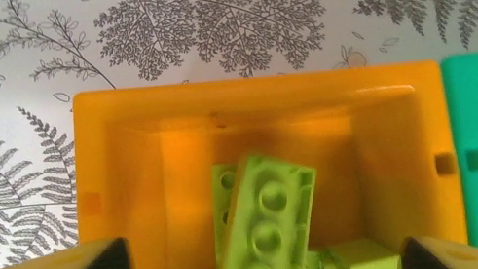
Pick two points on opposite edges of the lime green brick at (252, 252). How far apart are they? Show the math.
Actual size ≈ 3.2 cm
Edge pixels: (224, 248), (304, 260)
Size in pixels = √((304 - 224)² + (260 - 248)²) = 81 px
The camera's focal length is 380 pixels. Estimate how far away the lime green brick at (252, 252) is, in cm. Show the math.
Distance from the camera = focal length · actual size / size in pixels = 380 · 3.2 / 81 = 15.0 cm
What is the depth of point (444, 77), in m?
0.125
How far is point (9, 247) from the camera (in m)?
0.186
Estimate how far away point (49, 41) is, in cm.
19.9
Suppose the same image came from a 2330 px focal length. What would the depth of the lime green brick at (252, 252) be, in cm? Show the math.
Distance from the camera = focal length · actual size / size in pixels = 2330 · 3.2 / 81 = 92.0 cm
